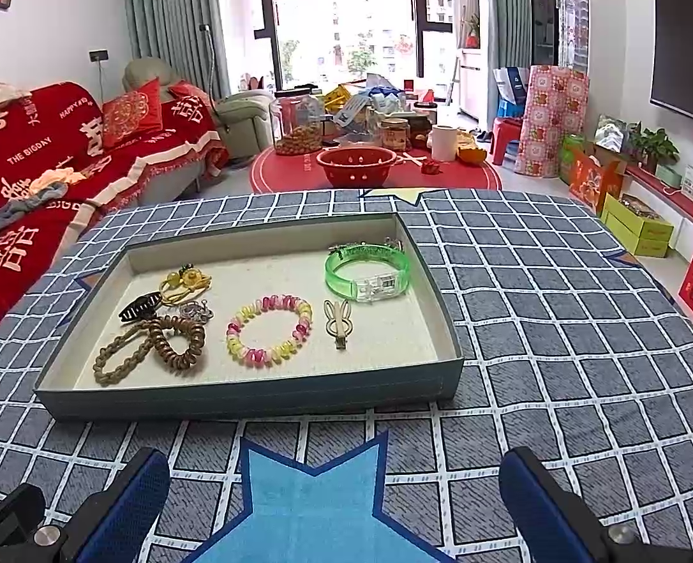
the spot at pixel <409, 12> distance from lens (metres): 3.772
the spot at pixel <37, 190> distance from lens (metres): 1.122
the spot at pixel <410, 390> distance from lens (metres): 0.220
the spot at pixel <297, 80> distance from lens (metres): 4.231
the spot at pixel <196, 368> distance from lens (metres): 0.259
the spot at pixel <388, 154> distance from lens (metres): 0.888
